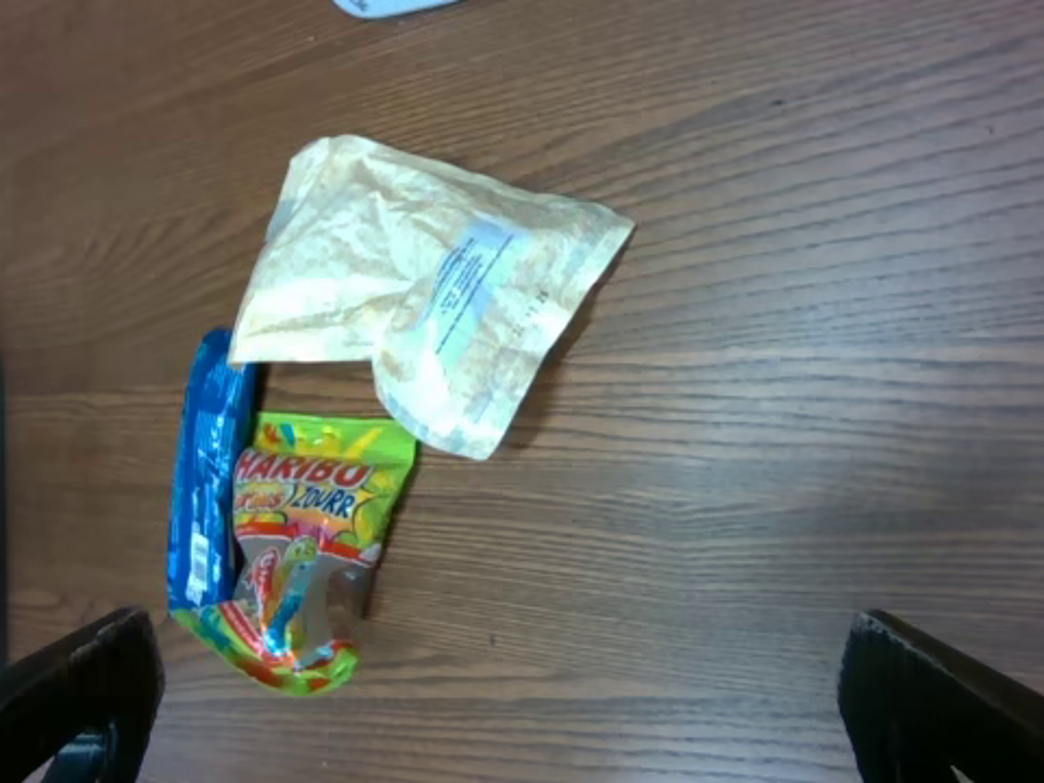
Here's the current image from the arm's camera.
If this photo is mirrored horizontally, which side of the packet at 427,272 will the barcode be on, right or left?

Right.

To separate the packet at 427,272 from the barcode by inserting the gripper between them, on which side of the packet at 427,272 does it enter in the image, right or left?

Left.

